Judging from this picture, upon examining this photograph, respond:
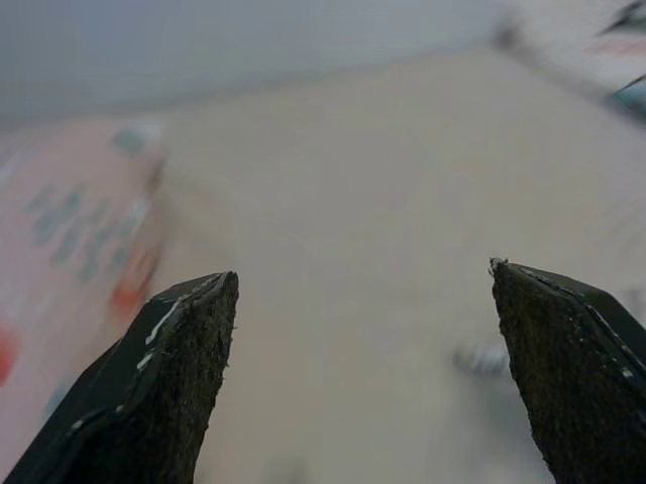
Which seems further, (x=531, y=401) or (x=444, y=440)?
(x=444, y=440)

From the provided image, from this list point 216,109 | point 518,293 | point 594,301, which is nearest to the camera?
point 594,301

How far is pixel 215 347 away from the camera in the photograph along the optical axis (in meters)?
0.092

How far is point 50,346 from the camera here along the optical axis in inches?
11.50

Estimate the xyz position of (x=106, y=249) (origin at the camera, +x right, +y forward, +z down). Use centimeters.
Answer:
(-20.1, 37.8, 0.3)

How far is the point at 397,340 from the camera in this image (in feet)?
1.361

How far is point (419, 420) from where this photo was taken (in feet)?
1.174

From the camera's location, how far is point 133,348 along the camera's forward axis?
0.066m

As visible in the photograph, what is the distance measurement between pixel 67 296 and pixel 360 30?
0.764m

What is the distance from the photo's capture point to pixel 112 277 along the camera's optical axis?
0.368m

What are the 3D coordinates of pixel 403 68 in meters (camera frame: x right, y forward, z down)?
(0.163, 0.870, -0.377)

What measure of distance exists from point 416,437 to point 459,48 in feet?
2.808

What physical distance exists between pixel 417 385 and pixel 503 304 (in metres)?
0.304

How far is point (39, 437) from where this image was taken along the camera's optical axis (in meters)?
0.056

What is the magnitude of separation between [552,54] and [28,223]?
3.023 feet

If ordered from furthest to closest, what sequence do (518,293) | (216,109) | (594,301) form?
(216,109)
(518,293)
(594,301)

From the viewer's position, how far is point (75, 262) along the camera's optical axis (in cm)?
34.4

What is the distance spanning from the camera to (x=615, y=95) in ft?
2.335

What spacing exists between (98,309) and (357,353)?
0.234 meters

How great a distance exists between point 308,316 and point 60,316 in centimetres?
22.4

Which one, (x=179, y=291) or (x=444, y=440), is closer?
(x=179, y=291)

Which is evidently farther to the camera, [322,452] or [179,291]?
[322,452]

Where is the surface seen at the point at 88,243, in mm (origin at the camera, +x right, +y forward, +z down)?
(-210, 365, -3)
